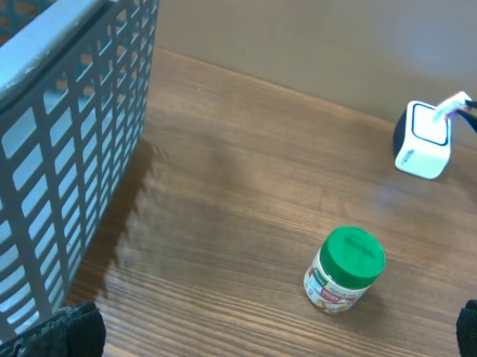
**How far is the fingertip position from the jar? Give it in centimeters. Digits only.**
27.0

